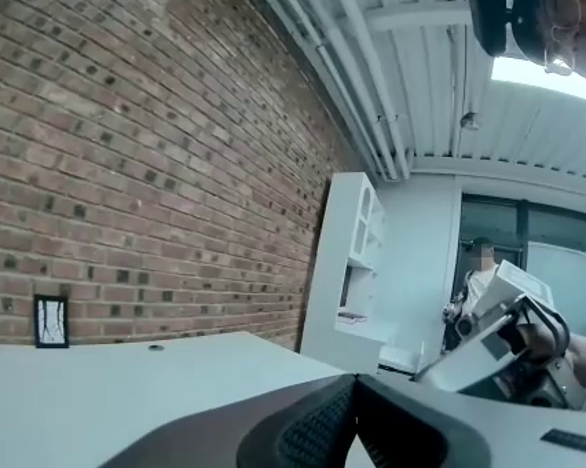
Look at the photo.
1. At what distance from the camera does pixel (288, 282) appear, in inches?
Pixel (288, 282) sits about 55.2in away.
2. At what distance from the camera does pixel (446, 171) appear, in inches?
Pixel (446, 171) sits about 87.6in away.
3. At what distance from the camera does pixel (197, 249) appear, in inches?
Pixel (197, 249) sits about 35.8in away.
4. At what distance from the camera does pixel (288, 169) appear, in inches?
Pixel (288, 169) sits about 53.0in away.
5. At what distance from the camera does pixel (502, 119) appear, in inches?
Pixel (502, 119) sits about 52.0in away.
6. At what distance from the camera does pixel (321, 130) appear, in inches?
Pixel (321, 130) sits about 63.2in away.
